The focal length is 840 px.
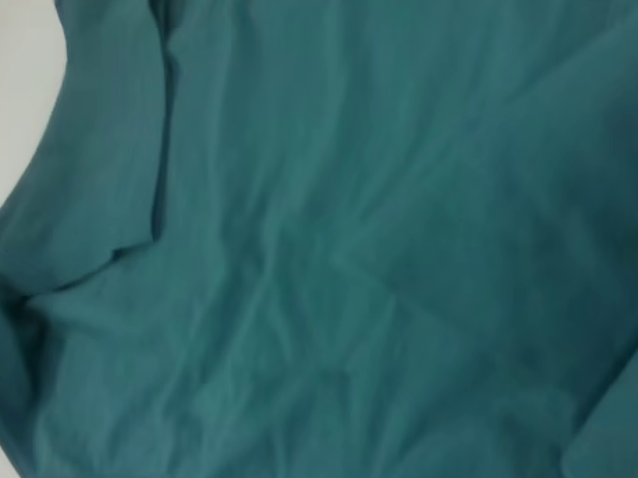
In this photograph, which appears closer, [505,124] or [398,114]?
[505,124]

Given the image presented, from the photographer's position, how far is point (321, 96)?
13.58 inches

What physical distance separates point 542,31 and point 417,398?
123mm

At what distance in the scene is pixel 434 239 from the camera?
0.250 m

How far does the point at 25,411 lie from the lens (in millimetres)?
418

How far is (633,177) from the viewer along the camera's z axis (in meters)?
0.223

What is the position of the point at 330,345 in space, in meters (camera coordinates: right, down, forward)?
(0.004, 0.037, 0.288)

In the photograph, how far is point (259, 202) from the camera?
0.349 m

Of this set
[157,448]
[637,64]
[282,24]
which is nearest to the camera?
[637,64]

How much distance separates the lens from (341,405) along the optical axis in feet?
0.898

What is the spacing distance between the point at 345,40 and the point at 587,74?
134 millimetres

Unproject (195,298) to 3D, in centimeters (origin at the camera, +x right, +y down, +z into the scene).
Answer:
(-5.3, 2.5, 35.7)

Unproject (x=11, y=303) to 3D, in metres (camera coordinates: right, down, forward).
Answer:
(-0.164, 0.035, 0.453)

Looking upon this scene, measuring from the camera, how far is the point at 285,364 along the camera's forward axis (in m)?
0.300

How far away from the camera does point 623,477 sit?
0.194m

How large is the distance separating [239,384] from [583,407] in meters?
0.140

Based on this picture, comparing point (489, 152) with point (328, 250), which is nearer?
point (489, 152)

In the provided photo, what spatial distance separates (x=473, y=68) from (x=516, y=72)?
0.019 metres

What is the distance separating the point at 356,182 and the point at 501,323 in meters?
0.095

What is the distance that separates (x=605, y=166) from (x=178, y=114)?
0.249 metres

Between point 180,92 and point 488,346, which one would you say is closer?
point 488,346

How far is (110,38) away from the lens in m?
0.491

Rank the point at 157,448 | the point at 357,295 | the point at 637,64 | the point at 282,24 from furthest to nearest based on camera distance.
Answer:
the point at 282,24 > the point at 157,448 > the point at 357,295 > the point at 637,64
